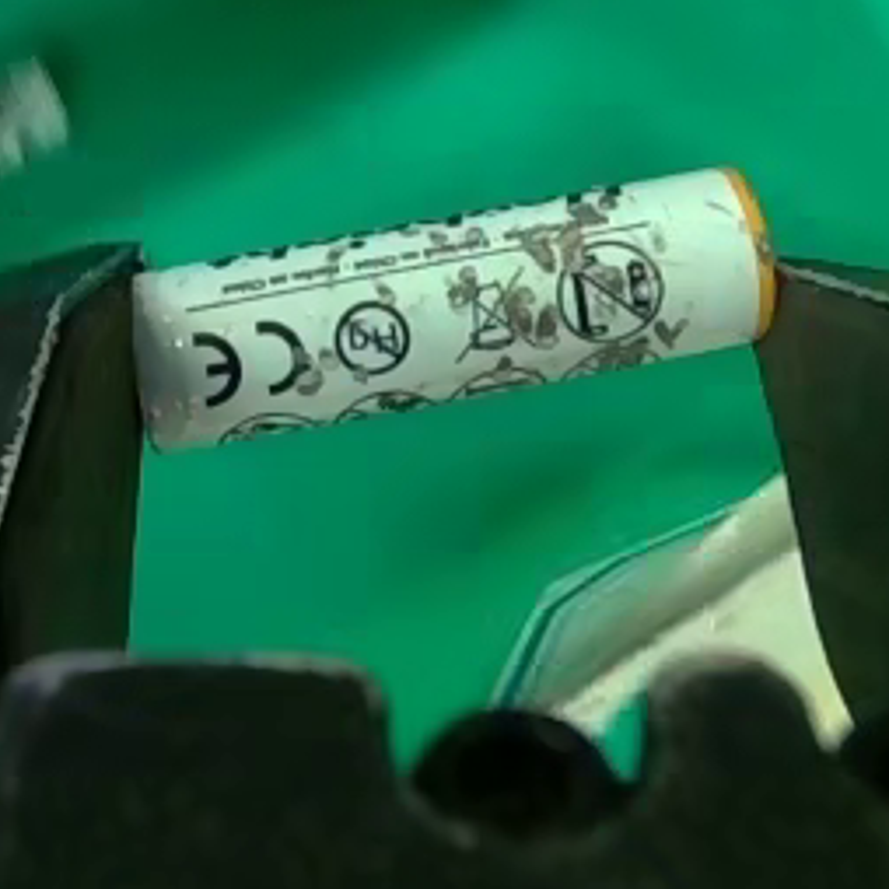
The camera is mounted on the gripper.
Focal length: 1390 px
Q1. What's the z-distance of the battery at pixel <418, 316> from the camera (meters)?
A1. 0.103 m.

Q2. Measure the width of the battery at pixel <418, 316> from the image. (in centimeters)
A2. 1.4 cm.

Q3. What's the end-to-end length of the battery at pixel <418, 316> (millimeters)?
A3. 49 mm.

